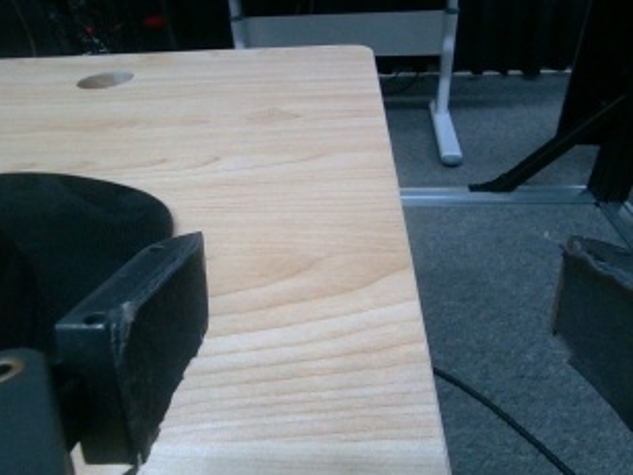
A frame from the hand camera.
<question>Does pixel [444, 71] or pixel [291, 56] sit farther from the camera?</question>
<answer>pixel [444, 71]</answer>
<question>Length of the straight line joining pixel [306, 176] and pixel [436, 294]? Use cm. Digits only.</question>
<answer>84.9</answer>
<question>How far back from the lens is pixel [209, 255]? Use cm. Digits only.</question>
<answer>21.0</answer>
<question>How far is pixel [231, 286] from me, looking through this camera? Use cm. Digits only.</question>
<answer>19.3</answer>
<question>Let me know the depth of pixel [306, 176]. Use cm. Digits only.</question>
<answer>26.1</answer>
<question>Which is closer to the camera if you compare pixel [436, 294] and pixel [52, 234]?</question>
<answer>pixel [52, 234]</answer>
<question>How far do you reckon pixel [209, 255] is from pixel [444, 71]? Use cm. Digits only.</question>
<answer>164.4</answer>
